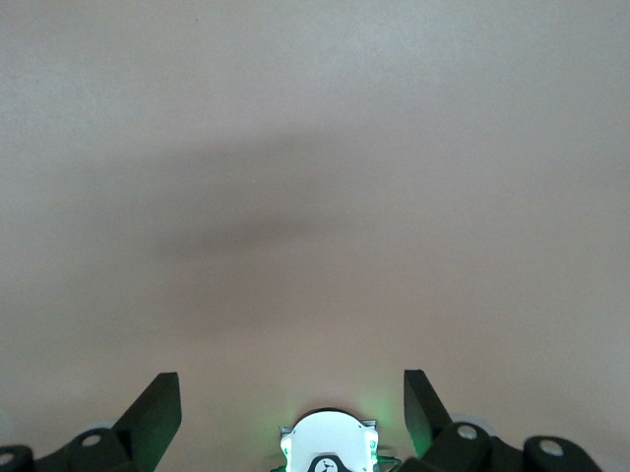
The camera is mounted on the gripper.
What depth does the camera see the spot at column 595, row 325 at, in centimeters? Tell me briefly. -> In this image, the depth of the spot at column 595, row 325 is roughly 64.3cm.
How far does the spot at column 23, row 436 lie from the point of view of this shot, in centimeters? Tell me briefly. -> From the lens, the spot at column 23, row 436 is about 76.8cm away.
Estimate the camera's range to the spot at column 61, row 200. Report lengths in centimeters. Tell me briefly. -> Looking through the camera, the spot at column 61, row 200 is about 57.2cm away.
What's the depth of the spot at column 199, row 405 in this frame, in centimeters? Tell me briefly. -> The spot at column 199, row 405 lies at roughly 73.0cm from the camera.
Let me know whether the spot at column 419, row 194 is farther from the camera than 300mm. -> yes
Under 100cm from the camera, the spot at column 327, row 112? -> yes
